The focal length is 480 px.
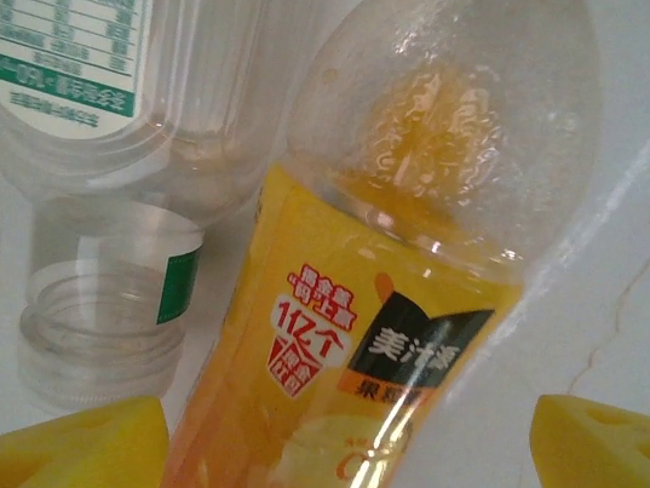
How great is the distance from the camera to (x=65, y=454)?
70 millimetres

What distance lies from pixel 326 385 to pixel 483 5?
0.091 metres

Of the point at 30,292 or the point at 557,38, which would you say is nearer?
the point at 557,38

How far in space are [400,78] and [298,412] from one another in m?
0.074

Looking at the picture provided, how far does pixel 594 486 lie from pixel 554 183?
7.2 centimetres

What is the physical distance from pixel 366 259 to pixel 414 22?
0.063 meters

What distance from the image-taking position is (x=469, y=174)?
0.331ft

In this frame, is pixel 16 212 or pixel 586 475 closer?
pixel 586 475

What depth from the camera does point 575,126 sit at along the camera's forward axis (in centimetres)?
11.6

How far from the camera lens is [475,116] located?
0.103 meters

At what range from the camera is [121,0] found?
0.081 m

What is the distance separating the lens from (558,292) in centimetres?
13.4

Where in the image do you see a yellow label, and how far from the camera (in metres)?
(352, 340), 0.085 metres

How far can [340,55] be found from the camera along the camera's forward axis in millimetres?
118

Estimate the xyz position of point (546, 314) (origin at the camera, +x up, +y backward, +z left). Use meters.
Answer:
(-0.021, -0.136, -0.065)

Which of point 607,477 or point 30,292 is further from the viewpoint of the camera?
point 30,292

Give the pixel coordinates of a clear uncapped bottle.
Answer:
(111,74)

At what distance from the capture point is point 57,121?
0.287ft

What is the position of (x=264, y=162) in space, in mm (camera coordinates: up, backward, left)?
(23, -137, 17)
